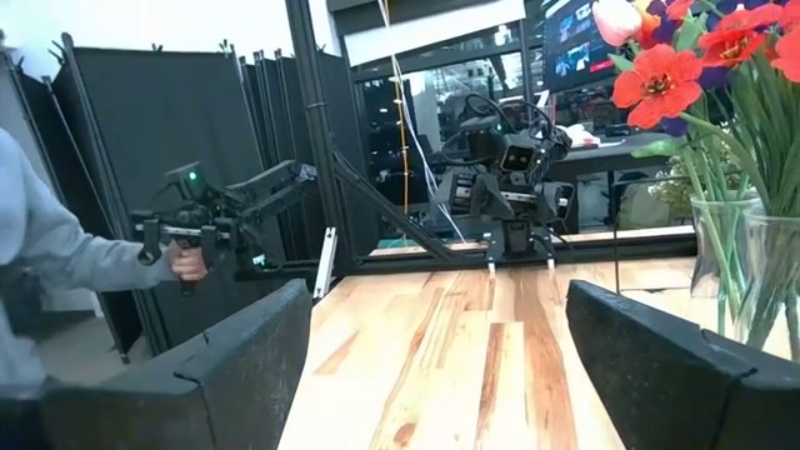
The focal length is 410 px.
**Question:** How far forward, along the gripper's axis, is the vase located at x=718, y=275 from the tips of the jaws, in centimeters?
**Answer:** 18.5 cm

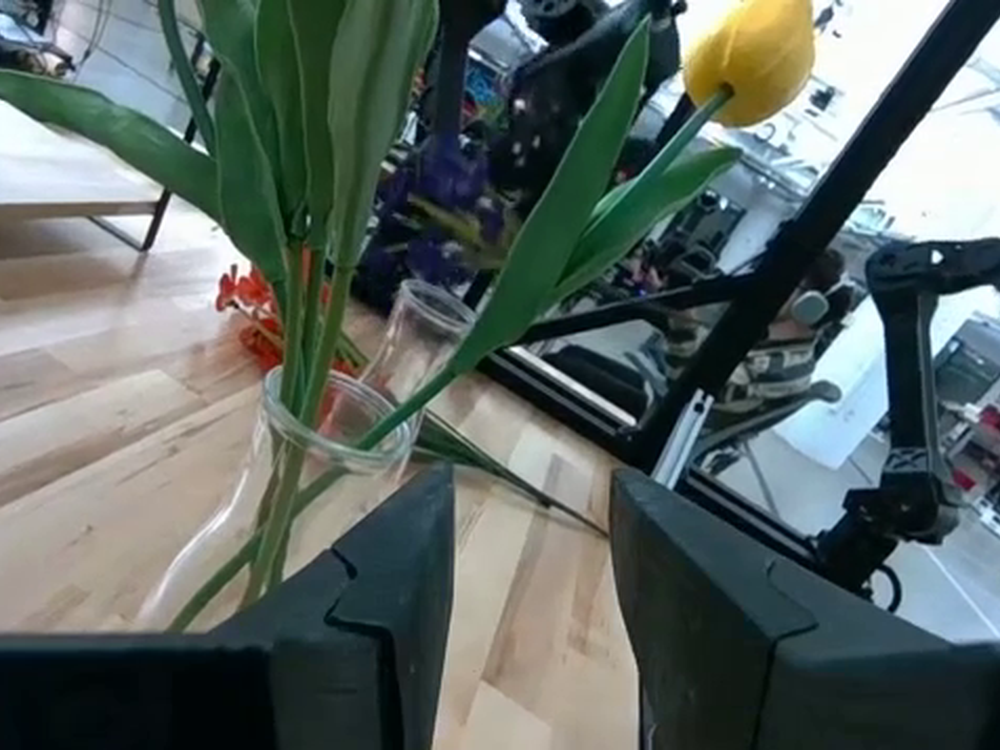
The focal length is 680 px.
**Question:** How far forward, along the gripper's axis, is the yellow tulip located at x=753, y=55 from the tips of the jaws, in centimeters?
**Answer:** 11.1 cm

